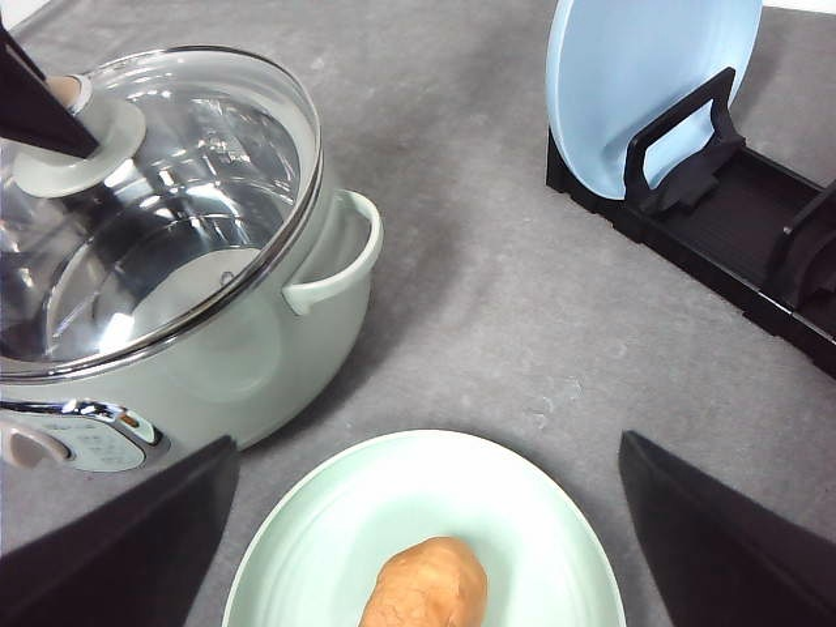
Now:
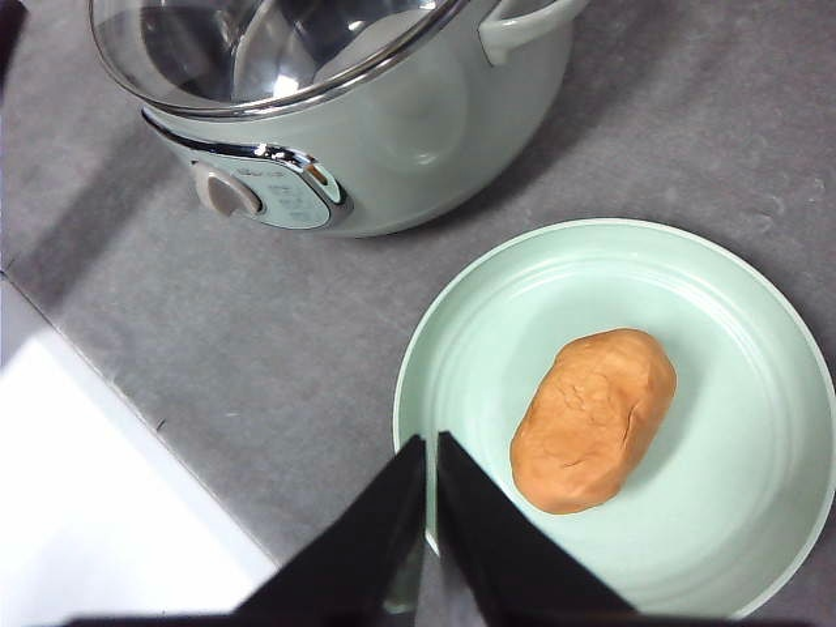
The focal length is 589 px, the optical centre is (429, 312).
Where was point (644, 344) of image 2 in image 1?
[454, 552]
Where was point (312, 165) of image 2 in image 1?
[125, 413]
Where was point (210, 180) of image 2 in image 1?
[13, 436]
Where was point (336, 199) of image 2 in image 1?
[150, 439]
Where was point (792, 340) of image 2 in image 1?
[574, 527]
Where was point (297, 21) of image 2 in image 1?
[115, 263]
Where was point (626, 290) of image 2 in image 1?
[439, 494]
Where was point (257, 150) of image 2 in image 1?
[66, 407]
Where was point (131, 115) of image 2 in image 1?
out of view
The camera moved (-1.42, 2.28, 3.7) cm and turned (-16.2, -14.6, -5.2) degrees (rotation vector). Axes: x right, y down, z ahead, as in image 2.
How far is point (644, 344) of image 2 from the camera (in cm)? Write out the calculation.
Same point in image 1: (454, 552)
Lens distortion: small
Without the rotation = (454, 552) rotated by (16.2, 14.6, 5.2) degrees = (589, 386)
Shift in x = 589 - 644 = -55 px
Pixels from centre = 589 - 429 = 160 px
Depth = (focal length * move right - pixels from centre * move ahead) / shift = (589 * (-1.42) - 160 * 3.7) / (-55) = (-836.38 - 592) / (-55) = -1428.38 / (-55) = 26.0 cm
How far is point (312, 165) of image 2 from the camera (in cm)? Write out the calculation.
Same point in image 1: (125, 413)
Lens distortion: small
Without the rotation = (125, 413) rotated by (16.2, 14.6, 5.2) degrees = (297, 224)
Shift in y = 224 - 165 = 59 px
Pixels from centre = 224 - 312 = -88 px
Depth = (focal length * move down - pixels from centre * move ahead) / shift = (589 * 2.28 - (-88) * 3.7) / 59 = (1342.92 - (-325.6)) / 59 = 1668.52 / 59 = 28.3 cm
